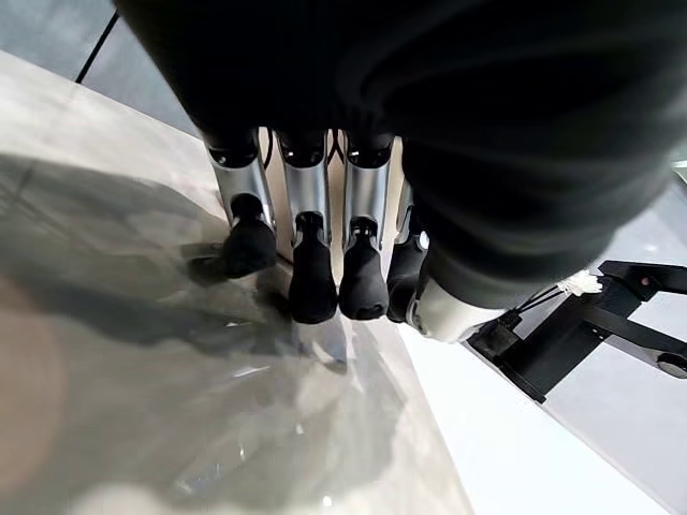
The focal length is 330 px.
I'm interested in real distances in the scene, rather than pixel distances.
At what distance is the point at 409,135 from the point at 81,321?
82 millimetres

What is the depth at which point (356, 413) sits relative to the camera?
120mm

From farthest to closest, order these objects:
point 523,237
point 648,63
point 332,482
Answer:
1. point 332,482
2. point 523,237
3. point 648,63

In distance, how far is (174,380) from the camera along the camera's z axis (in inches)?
3.13

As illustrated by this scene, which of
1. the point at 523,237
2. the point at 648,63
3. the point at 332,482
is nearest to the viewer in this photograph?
the point at 648,63

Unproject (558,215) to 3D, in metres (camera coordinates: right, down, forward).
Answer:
(0.036, -0.011, 0.058)

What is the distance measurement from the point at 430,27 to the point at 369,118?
22 millimetres

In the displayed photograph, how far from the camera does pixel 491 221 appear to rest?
0.206 ft

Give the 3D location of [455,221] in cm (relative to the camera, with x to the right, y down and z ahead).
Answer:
(2.1, -1.1, 6.8)

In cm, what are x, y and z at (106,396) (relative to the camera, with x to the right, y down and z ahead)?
(-4.8, 2.4, 6.6)

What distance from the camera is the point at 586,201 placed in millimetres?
56

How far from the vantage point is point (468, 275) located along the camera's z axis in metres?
0.078

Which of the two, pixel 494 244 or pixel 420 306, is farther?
pixel 420 306

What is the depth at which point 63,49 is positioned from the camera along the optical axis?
0.337 meters

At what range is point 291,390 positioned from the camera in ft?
0.345

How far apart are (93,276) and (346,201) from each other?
0.274 feet

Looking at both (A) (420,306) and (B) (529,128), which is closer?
(B) (529,128)

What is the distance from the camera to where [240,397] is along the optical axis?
8.9 centimetres

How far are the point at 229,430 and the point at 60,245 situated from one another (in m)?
0.068

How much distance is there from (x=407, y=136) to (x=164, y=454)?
0.252 feet

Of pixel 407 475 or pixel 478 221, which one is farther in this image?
pixel 407 475

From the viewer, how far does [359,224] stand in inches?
5.21

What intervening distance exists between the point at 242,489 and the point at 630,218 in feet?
0.300
